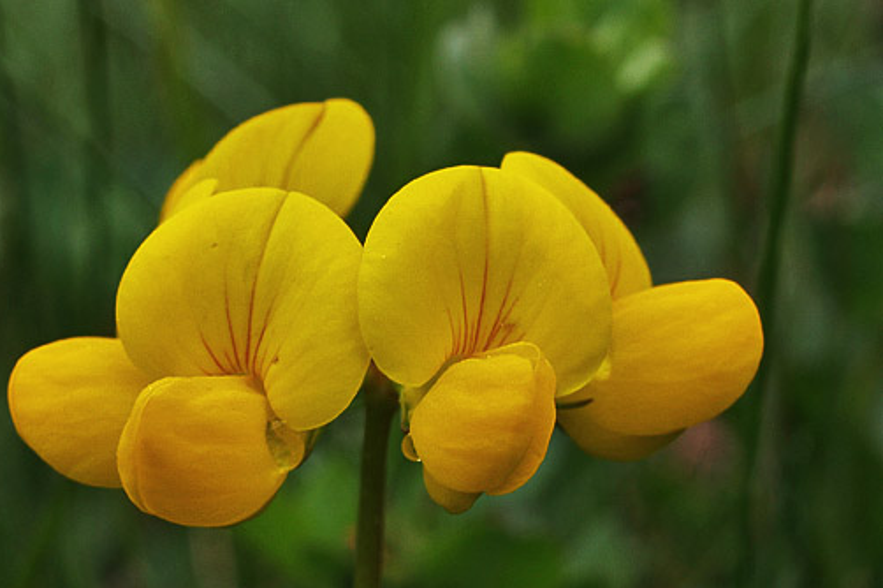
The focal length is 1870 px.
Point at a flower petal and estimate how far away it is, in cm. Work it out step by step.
Pixel: (250, 300)
Endpoints: (134, 256), (363, 344)
Size in the image = √((363 - 134)² + (344 - 256)²) = 245 px
Real size ≈ 1.0 cm
Distance from the camera = focal length · real size / size in the image = 1870 · 1.0 / 245 = 7.6 cm
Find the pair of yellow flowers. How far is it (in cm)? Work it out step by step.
Pixel: (394, 301)
Endpoints: (20, 360), (753, 307)
Size in the image = √((753 - 20)² + (360 - 307)²) = 735 px
Real size ≈ 3.1 cm
Distance from the camera = focal length · real size / size in the image = 1870 · 3.1 / 735 = 7.9 cm
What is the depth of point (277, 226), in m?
0.08
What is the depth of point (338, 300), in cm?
7.7
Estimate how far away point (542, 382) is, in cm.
7.4
